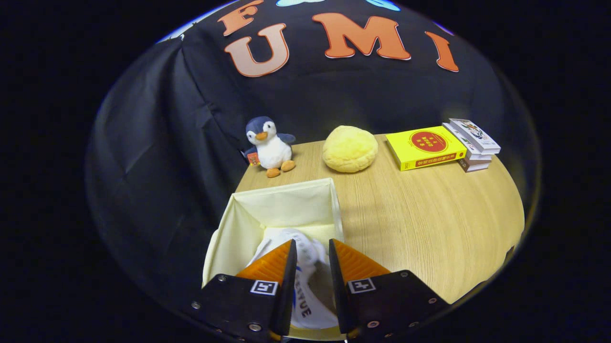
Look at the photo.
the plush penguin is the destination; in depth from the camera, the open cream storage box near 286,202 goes farther
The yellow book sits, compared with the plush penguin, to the right in the photo.
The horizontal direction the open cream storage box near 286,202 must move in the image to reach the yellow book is right.
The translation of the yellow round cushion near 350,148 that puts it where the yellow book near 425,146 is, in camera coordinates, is 26 cm right, 2 cm up and 0 cm forward.
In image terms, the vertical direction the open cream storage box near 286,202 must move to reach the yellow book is up.
